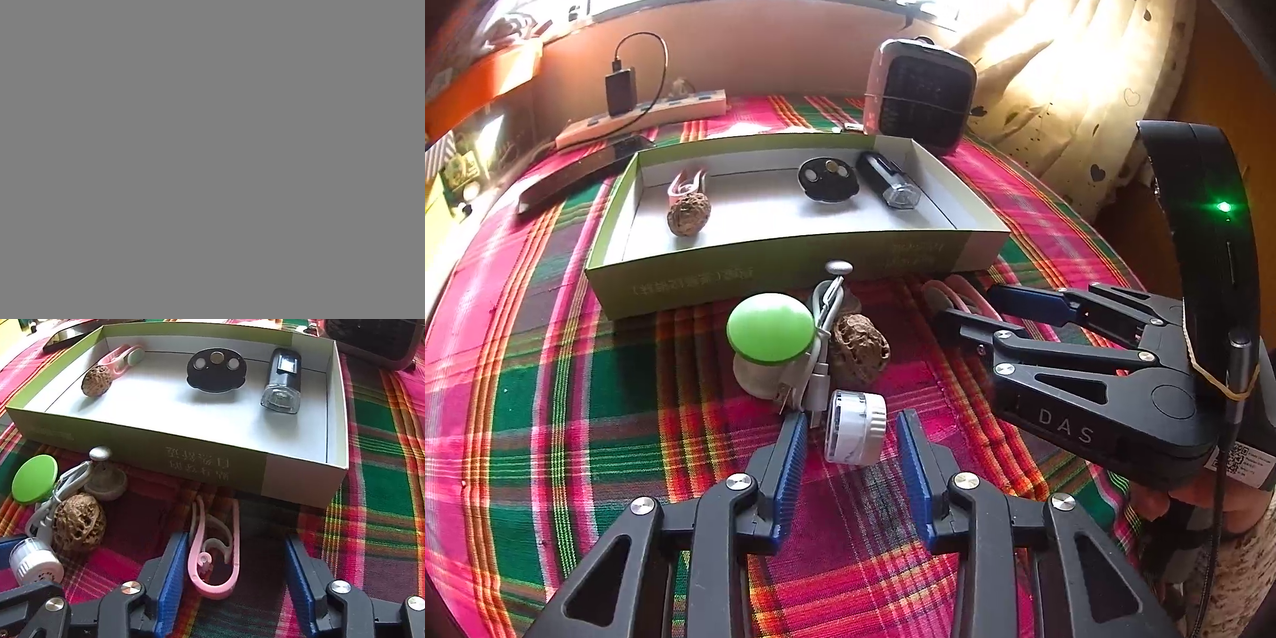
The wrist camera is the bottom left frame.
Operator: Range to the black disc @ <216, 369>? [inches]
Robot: 7.5 inches
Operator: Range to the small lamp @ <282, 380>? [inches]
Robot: 6.9 inches
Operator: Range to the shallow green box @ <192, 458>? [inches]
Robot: 5.1 inches
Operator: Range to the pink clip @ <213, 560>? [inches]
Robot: 4.8 inches
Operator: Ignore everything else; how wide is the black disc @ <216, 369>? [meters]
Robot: 0.046 meters
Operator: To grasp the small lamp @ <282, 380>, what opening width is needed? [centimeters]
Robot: 2.2 centimeters
